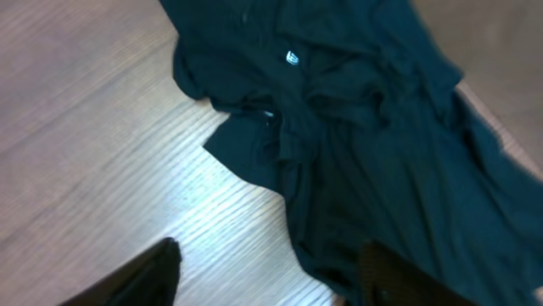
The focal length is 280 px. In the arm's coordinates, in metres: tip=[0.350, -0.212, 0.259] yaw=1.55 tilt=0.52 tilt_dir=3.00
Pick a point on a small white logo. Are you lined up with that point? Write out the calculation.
Small white logo: pixel (293, 59)
Where the gripper would land: (256, 195)
Gap right in the picture ≈ 0.045 m
Gap up in the picture ≈ 0.175 m
Picture right, in the arm's axes = (cos(yaw), sin(yaw)) = (cos(1.55), sin(1.55)) = (0.021, 1.000)
Picture up, in the arm's axes = (-sin(yaw), cos(yaw)) = (-1.000, 0.021)
Move = gap right × picture right + gap up × picture up = 0.045 × (0.021, 1.000) + 0.175 × (-1.000, 0.021) = (-0.174, 0.049) m
Goal = tip + move = (0.350, -0.212) + (-0.174, 0.049) = (0.176, -0.163) m
Distance to move = √((-0.174)² + 0.049²) = 0.181 m
Lined up (within 0.02 m)? 0.181 ≥ 0.02, so no
